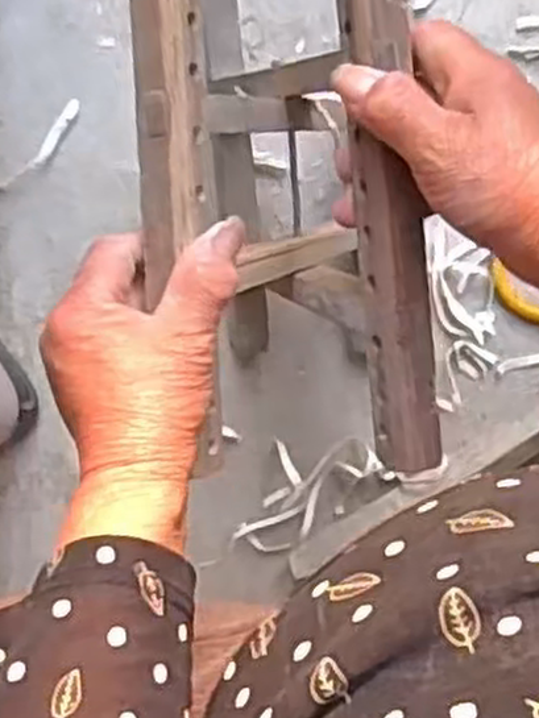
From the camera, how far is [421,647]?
0.281 meters

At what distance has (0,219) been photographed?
74.0 centimetres

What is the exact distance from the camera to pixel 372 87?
0.394m

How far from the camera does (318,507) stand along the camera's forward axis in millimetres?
736

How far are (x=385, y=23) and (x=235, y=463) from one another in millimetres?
403

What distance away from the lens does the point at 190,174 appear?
1.398 ft

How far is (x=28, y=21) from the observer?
70.7cm

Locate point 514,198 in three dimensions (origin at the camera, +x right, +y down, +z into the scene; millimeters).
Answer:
(91, -59, 367)

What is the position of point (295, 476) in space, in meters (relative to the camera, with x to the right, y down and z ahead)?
(0.019, 0.084, 0.708)

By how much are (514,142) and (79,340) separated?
0.188m

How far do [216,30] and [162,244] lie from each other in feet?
0.920

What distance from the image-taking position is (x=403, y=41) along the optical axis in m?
0.405

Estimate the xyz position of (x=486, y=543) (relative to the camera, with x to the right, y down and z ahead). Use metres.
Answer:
(0.067, 0.056, 0.300)

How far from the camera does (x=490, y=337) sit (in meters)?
0.706

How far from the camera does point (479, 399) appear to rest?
2.332 feet
